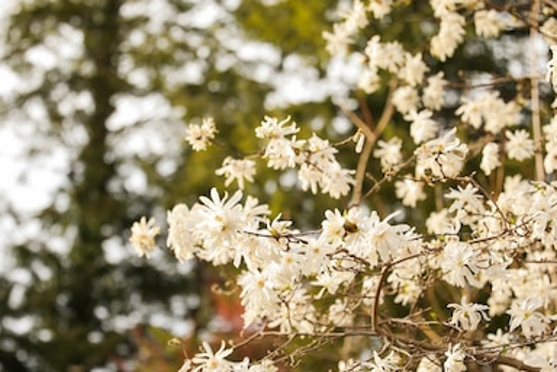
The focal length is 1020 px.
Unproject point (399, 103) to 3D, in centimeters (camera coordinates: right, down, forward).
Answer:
(51, -34, 430)

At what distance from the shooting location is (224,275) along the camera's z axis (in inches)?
129

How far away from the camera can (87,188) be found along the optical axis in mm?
12024

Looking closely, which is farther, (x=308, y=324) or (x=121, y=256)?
(x=121, y=256)

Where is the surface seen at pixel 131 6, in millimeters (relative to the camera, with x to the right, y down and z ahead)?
(-1817, -2209, 12630)

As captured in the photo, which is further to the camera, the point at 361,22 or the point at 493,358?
the point at 361,22

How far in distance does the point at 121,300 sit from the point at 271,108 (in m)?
4.12

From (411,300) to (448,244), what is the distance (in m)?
0.56

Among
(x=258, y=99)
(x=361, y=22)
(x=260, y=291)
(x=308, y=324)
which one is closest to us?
(x=260, y=291)

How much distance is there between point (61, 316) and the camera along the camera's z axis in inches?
465

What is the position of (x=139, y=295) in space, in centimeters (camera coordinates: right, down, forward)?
(-171, 135, 1258)

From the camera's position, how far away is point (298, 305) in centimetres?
307

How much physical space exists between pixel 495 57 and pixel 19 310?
590 cm

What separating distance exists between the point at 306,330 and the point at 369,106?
6.06 m

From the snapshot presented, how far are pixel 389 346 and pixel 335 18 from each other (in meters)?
6.57

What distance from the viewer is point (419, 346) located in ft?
8.83

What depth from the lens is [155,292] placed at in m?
12.7

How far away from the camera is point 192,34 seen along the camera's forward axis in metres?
12.3

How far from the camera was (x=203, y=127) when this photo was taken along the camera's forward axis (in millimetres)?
3101

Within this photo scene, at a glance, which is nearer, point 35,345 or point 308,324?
point 308,324

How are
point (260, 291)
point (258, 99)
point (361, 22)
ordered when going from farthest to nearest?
1. point (258, 99)
2. point (361, 22)
3. point (260, 291)

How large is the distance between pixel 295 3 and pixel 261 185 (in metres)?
1.78

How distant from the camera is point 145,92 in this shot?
40.2 ft
